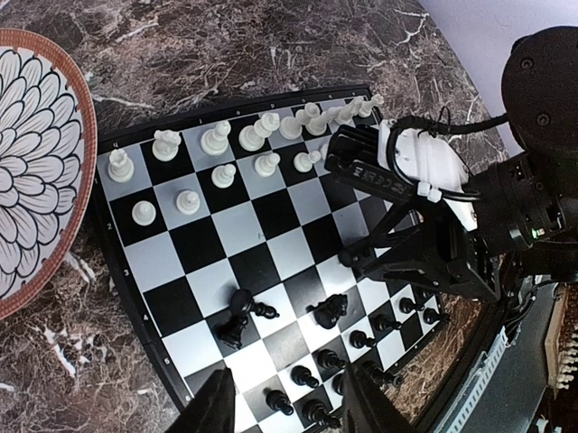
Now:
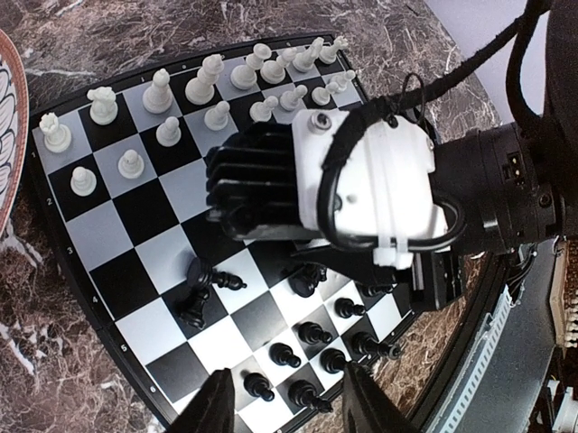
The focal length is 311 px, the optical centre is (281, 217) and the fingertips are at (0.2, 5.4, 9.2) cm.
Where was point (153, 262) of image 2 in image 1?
[200, 289]
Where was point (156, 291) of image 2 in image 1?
[201, 315]
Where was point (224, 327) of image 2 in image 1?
[256, 349]
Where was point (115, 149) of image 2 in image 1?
[173, 185]
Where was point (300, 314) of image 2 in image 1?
[320, 342]
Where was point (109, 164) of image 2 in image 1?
[168, 199]
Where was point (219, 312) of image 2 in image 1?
[253, 336]
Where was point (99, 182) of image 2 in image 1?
[158, 214]
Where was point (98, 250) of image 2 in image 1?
[153, 274]
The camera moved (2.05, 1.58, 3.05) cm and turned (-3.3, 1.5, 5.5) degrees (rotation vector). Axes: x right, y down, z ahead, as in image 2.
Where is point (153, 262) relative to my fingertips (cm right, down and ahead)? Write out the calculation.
Match in image 1: (200, 289)
Lens distortion: too large to triangulate
Estimated depth ≈ 17.1 cm
Right of the camera ≈ -7.5 cm
Down from the camera ≈ 2.6 cm
Offset = (right, down, depth) - fingertips = (-7.5, 2.6, 17.1) - (0.2, 5.4, 9.2) = (-7.7, -2.8, 7.9) cm
Is that point where the fingertips would close? no
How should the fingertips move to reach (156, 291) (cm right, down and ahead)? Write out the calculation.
Match in image 1: (201, 315)
Lens distortion: too large to triangulate
Estimated depth ≈ 17.0 cm
Right of the camera ≈ -7.3 cm
Down from the camera ≈ 4.4 cm
Offset = (right, down, depth) - fingertips = (-7.3, 4.4, 17.0) - (0.2, 5.4, 9.2) = (-7.5, -1.0, 7.8) cm
Is that point where the fingertips would close? no
